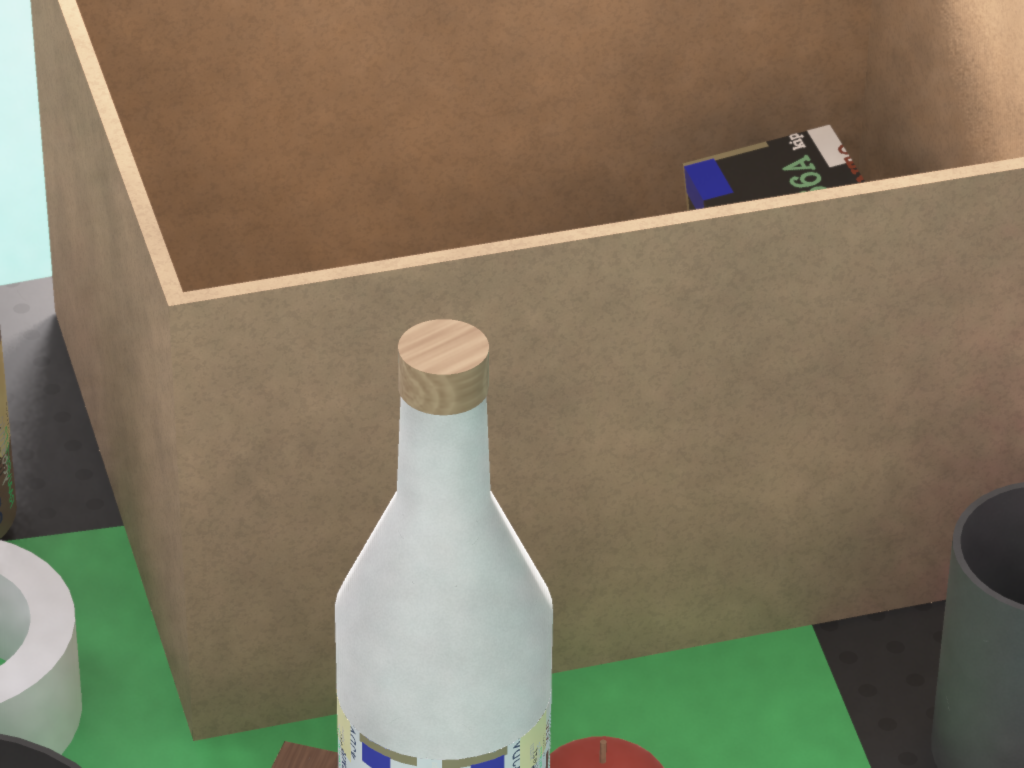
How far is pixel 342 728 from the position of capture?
134.2 centimetres

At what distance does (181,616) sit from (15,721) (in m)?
0.077

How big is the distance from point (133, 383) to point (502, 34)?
29.4 centimetres

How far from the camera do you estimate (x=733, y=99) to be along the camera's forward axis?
1.795m

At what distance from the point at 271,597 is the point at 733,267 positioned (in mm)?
225

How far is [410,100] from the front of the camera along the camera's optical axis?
5.719ft

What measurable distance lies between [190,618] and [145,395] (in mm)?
90

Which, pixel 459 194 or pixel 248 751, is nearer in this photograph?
pixel 248 751

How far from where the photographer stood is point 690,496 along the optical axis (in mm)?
1536

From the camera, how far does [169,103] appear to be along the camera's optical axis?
1707 mm

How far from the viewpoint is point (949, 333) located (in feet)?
4.995

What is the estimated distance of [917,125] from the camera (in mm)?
1751

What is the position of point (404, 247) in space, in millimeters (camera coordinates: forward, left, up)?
(1793, 51, 64)

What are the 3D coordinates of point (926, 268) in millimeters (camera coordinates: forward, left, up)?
(1498, -163, 45)

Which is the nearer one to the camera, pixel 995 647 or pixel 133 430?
pixel 995 647

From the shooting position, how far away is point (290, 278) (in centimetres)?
141.9

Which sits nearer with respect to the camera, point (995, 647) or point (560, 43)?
point (995, 647)
